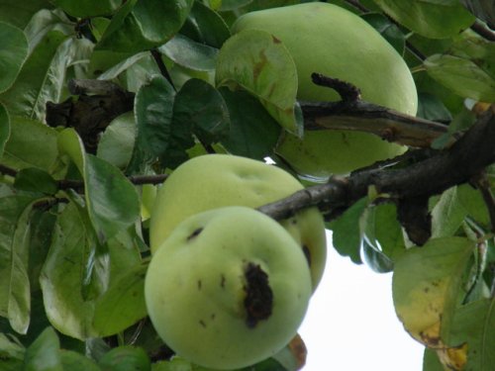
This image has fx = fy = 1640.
teleop here, will the green leaf at (73,275) fit between the pads at 3 inches open? Return a boolean. Answer: True
Of the round green fruit at (235,190) and the green leaf at (73,275), which has the smaller depth? Reply in plain English. Answer: The round green fruit is nearer.
Which is the longer object end to end, the dark brown blemish on fruit at (256,295) or the round green fruit at (235,190)? Reply in plain English. Answer: The round green fruit is the bigger object.
Distance from camera: which is greater, the dark brown blemish on fruit at (256,295) or the yellowing leaf at (430,287)? Reply in plain English. Answer: That's the yellowing leaf.
